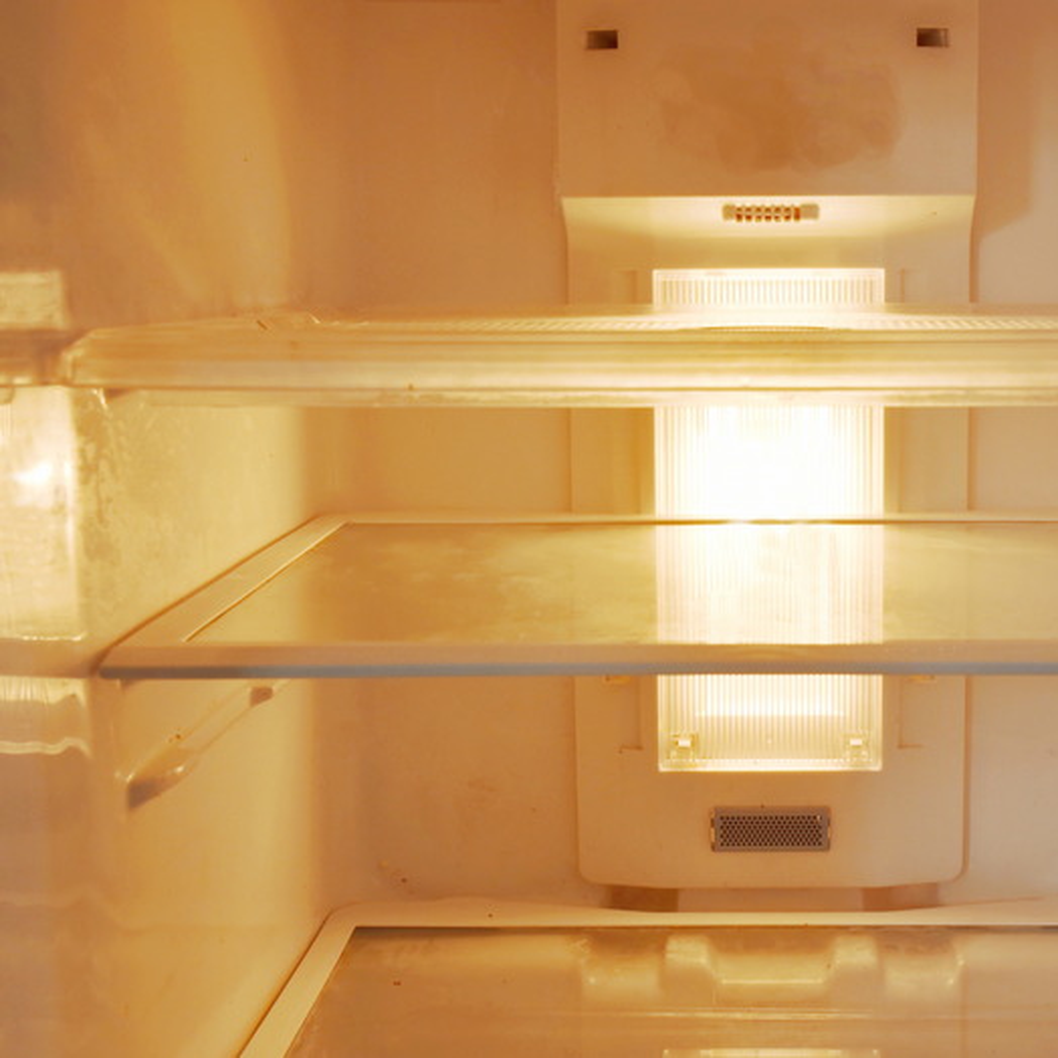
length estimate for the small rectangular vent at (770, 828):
0.06 m.
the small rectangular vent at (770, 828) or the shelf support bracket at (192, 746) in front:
The shelf support bracket.
